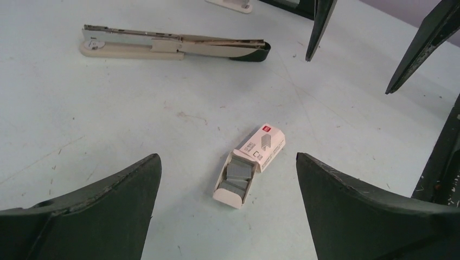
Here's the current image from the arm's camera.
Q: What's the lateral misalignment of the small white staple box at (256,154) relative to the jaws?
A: right: 2.9 cm
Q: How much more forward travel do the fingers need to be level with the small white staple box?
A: 6.2 cm
